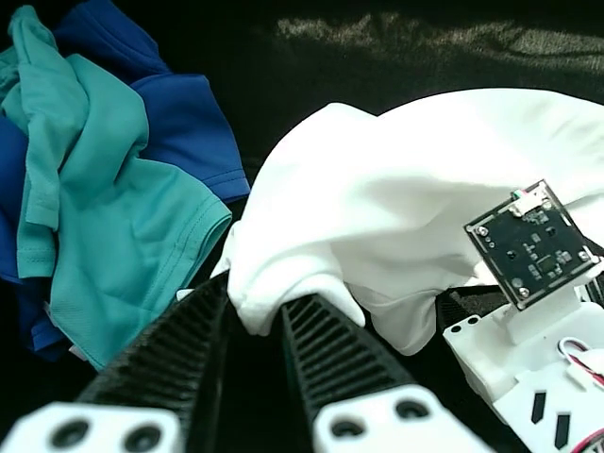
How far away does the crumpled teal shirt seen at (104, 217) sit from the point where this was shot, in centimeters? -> 27.7cm
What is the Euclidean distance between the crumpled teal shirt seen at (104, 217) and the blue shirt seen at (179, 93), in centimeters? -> 9.4cm
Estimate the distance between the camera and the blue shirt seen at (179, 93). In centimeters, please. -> 28.4cm
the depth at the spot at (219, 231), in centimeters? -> 28.8cm
